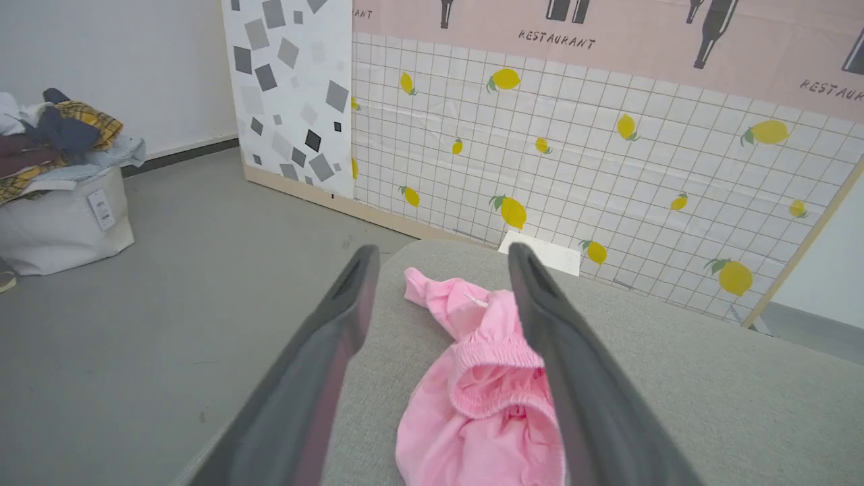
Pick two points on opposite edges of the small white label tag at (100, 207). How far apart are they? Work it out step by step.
True span ≈ 10.4 cm
Opposite edges: (94, 192), (109, 227)
Apparent span = √((109 − 94)² + (227 − 192)²) = 38 px
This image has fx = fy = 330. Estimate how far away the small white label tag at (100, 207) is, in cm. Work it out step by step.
Distance from the camera = focal length × true span / apparent span = 330 × 10.4 / 38 = 90.3 cm
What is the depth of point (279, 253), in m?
1.051
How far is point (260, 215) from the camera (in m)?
1.231
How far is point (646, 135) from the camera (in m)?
0.770
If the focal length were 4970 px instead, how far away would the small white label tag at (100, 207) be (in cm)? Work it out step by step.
Distance from the camera = focal length × true span / apparent span = 4970 × 10.4 / 38 = 1360.2 cm
